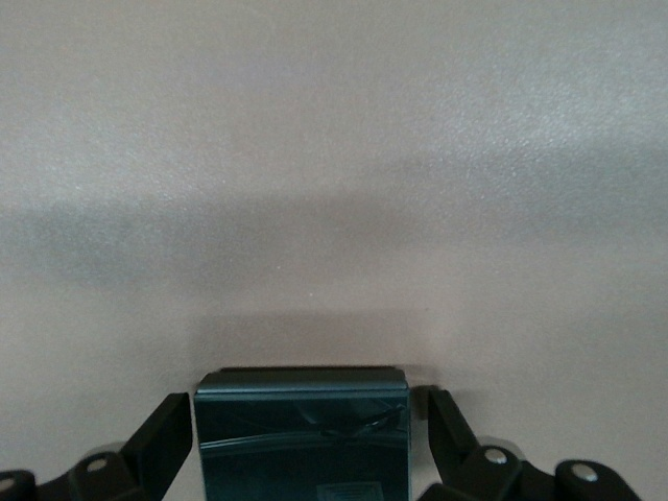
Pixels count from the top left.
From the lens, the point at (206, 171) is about 0.13 m away.
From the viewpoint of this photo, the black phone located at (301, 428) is 0.13 m away.
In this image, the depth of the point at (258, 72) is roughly 0.13 m.
